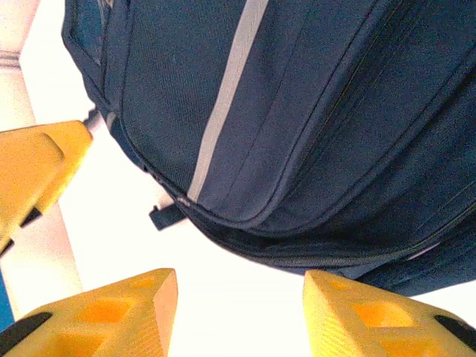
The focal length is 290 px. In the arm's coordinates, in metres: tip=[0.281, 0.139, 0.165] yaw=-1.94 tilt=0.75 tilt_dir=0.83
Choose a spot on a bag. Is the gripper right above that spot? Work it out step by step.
Bag: at (306, 128)
Spot straight below the gripper: (354, 209)
Error right in the image ≈ -0.017 m
Error up in the image ≈ 0.047 m
Image right, in the arm's axes = (cos(yaw), sin(yaw)) = (cos(-1.94), sin(-1.94)) = (-0.361, -0.933)
Image up, in the arm's axes = (-sin(yaw), cos(yaw)) = (0.933, -0.361)
Move = error right * image right + error up * image up = -0.017 * (-0.361, -0.933) + 0.047 * (0.933, -0.361) = (0.050, -0.001) m
Goal = tip + move = (0.281, 0.139) + (0.050, -0.001) = (0.331, 0.138) m
Length of the move = sqrt(0.050^2 + (-0.001)^2) = 0.050 m
Lined up (within 0.02 m)? 0.050 >= 0.02, so no
